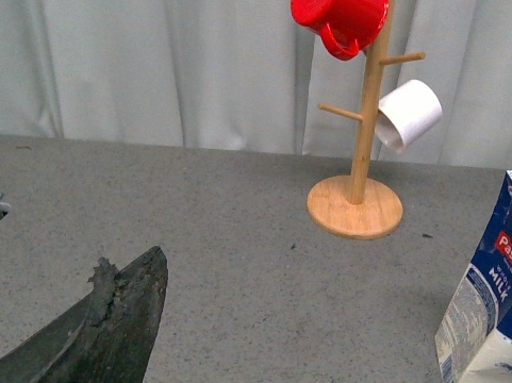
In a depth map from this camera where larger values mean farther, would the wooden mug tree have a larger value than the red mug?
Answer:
yes
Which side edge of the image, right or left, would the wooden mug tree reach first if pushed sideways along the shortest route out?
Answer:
right
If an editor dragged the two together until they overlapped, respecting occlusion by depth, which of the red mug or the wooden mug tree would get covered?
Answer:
the wooden mug tree
